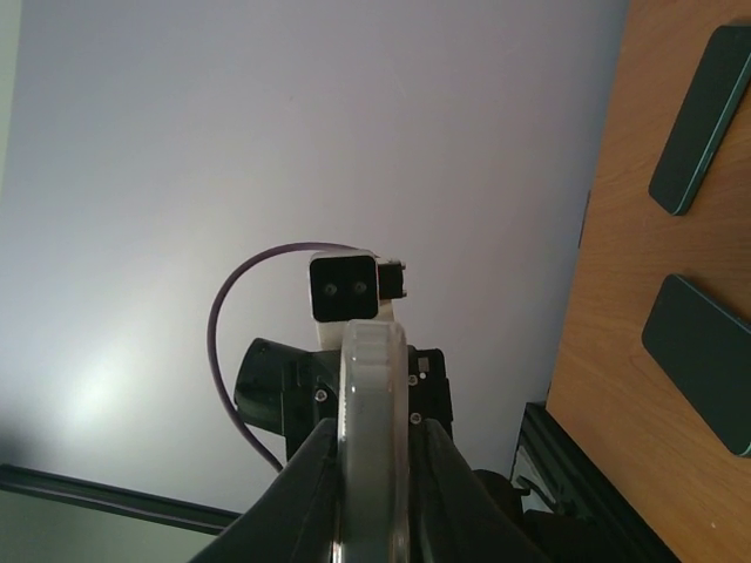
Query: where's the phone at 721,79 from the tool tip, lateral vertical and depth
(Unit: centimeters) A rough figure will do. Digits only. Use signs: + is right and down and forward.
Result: (27, -5, 32)
